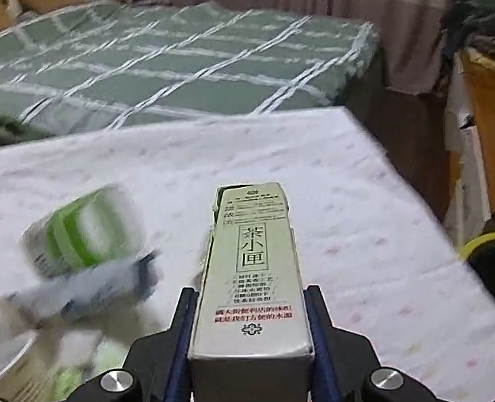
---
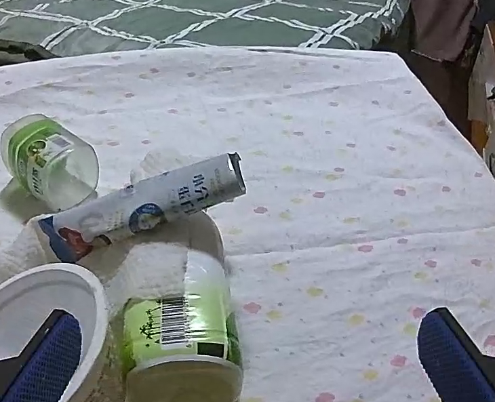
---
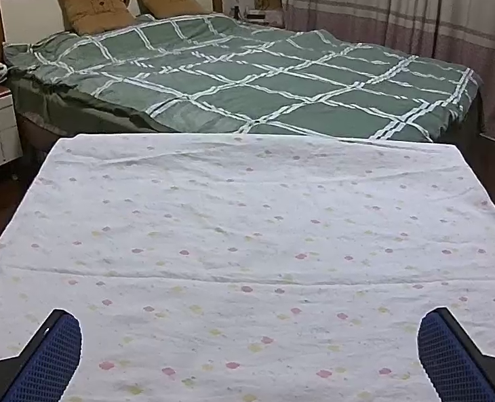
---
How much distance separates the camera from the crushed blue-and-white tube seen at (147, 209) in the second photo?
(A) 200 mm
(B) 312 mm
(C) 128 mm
(A) 200 mm
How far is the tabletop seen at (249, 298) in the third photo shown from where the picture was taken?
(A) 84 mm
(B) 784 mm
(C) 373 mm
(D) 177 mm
(C) 373 mm
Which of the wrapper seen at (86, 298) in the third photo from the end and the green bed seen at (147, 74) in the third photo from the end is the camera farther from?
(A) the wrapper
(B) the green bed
(B) the green bed
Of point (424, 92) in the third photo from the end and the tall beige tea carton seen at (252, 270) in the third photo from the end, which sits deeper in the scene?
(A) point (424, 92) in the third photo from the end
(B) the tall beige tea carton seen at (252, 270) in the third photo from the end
(A) point (424, 92) in the third photo from the end
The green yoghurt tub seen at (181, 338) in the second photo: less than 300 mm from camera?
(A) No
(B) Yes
(B) Yes
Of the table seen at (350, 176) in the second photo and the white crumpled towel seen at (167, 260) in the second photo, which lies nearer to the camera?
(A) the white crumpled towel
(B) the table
(A) the white crumpled towel
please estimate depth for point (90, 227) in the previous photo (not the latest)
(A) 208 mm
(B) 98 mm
(A) 208 mm
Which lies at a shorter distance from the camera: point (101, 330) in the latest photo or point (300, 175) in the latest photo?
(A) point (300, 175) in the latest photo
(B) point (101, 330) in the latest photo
(B) point (101, 330) in the latest photo
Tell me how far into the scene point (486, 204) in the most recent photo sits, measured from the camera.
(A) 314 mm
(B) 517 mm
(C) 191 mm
(B) 517 mm
